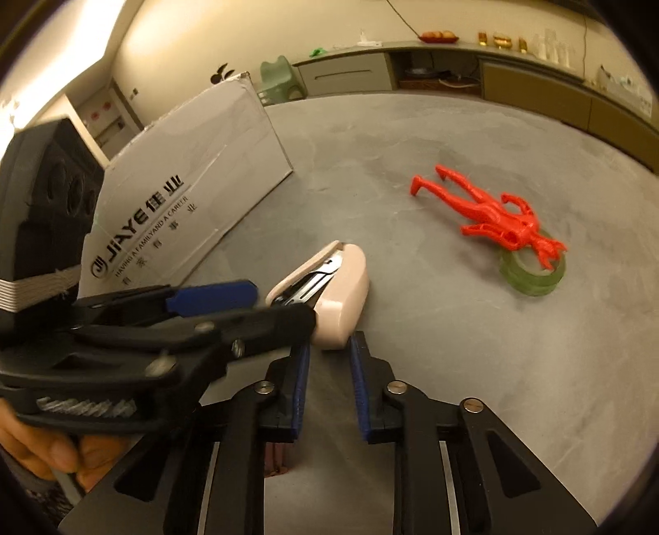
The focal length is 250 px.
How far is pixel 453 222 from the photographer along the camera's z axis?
150mm

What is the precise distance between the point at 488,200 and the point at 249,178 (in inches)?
7.46

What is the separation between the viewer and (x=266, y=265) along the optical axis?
17.8 cm

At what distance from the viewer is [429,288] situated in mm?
130

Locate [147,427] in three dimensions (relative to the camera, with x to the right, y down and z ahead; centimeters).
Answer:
(-4.5, 3.9, 4.3)

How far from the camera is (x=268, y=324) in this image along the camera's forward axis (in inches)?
3.50

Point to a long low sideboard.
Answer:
(535,82)

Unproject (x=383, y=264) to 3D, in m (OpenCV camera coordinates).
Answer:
(0.034, -0.005, 0.148)

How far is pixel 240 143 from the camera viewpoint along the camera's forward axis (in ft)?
0.615

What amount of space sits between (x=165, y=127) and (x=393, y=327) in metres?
0.205

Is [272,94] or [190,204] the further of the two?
[272,94]

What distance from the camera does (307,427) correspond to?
0.349 ft

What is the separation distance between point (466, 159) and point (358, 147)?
0.110 meters

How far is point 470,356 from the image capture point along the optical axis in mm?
103

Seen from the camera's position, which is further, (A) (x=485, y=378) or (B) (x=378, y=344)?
(B) (x=378, y=344)

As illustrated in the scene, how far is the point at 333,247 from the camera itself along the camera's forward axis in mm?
138

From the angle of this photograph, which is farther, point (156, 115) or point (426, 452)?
point (156, 115)

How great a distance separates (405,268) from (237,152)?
16.4 centimetres
